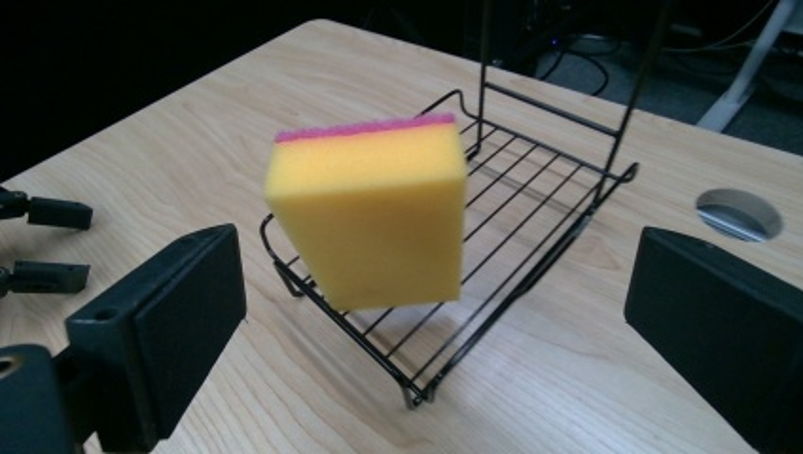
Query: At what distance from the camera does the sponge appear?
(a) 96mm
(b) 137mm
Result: b
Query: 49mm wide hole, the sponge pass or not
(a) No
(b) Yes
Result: a
